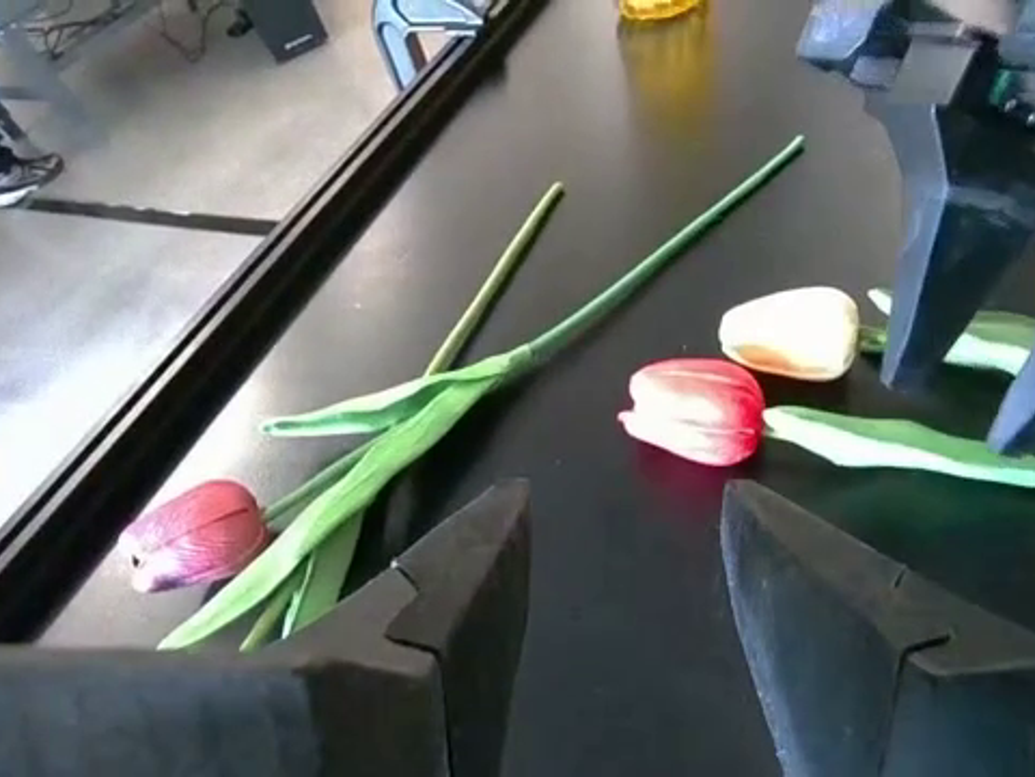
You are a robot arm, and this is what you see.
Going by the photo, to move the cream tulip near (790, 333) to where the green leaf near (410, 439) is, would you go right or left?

left

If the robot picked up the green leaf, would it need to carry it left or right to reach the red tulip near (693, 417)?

right

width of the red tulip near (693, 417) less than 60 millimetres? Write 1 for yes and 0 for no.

1

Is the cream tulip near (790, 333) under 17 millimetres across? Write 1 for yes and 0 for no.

0

